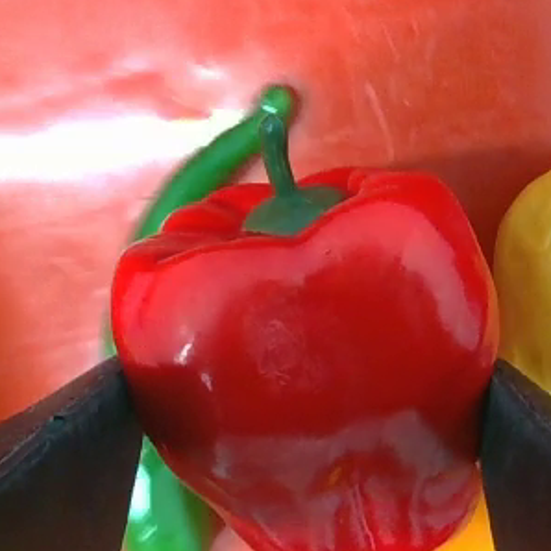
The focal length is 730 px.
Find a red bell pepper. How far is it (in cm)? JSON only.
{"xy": [306, 328], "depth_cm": 12.0}
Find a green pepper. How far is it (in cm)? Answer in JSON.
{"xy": [169, 522], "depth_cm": 22.3}
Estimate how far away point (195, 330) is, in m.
0.120
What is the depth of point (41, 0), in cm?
21.7
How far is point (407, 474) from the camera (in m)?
0.132
